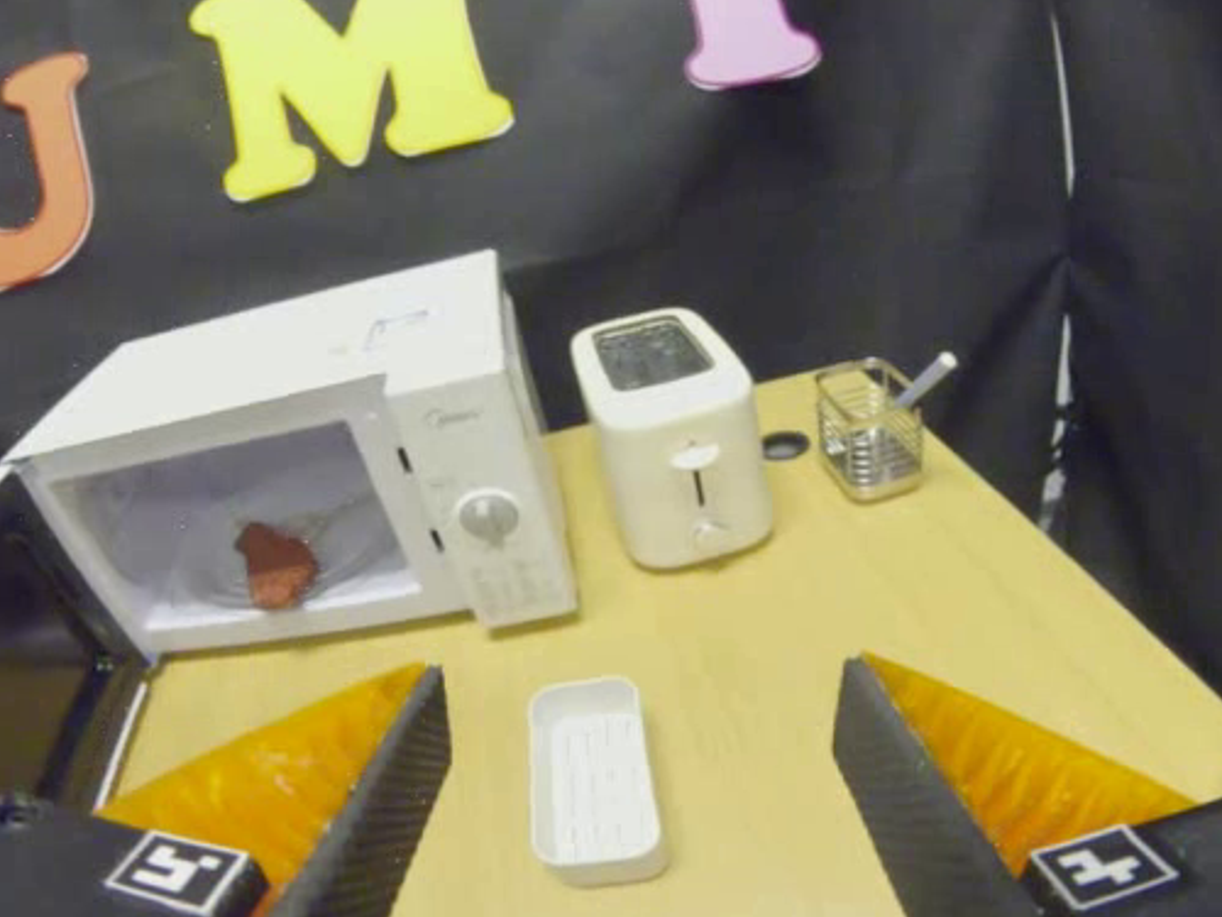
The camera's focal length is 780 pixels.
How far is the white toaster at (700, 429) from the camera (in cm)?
58.7
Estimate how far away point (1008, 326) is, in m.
1.01
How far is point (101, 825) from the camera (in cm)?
6.5
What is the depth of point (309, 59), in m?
0.82
